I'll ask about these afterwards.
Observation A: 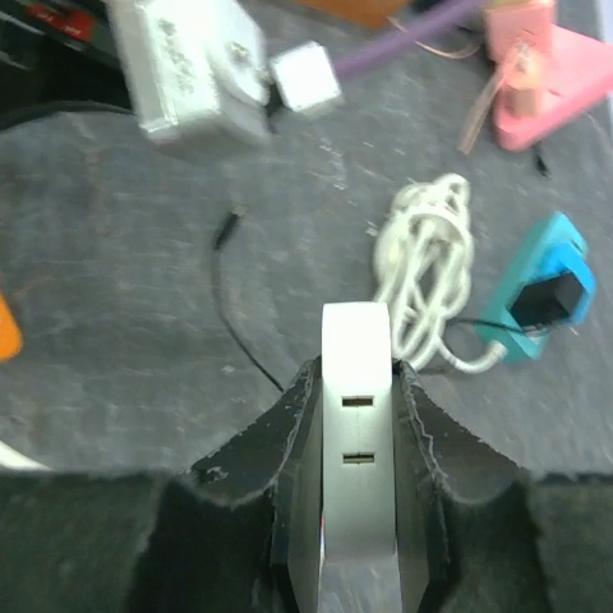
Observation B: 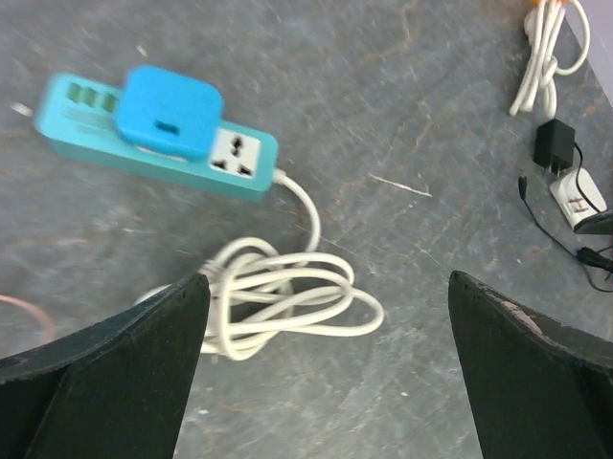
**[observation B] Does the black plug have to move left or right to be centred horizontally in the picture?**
left

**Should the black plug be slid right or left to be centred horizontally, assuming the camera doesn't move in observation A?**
left

